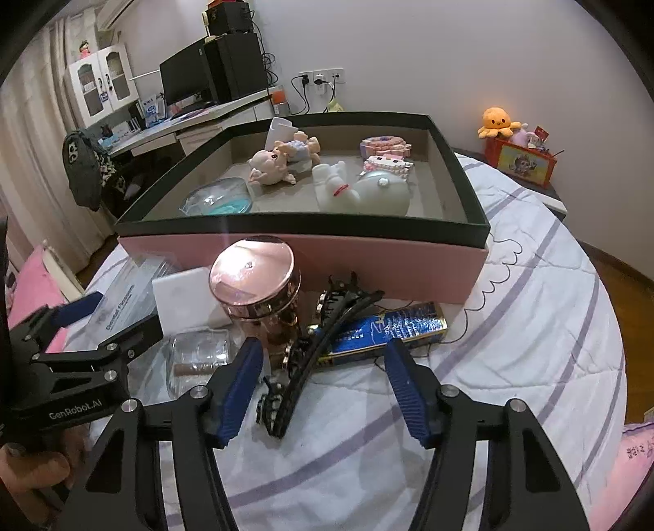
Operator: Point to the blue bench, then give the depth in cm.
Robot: Not in view.
Operator: Locate a quilted striped bedspread and estimate the distance from the camera (cm).
Robot: (511, 326), 12.3 centimeters
